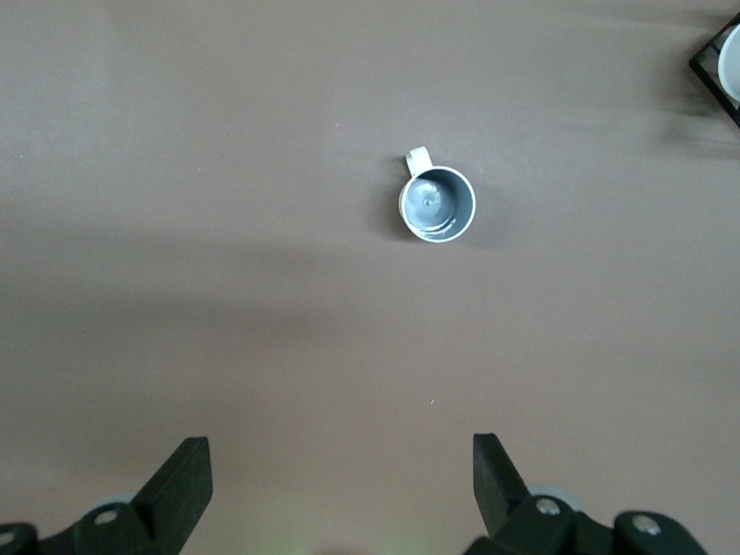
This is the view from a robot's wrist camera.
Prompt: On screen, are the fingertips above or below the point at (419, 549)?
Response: above

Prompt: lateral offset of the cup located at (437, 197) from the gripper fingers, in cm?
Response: 9.7 cm right

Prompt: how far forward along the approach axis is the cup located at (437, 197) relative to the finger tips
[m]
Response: ~0.422 m

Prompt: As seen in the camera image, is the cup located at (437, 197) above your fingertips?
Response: yes

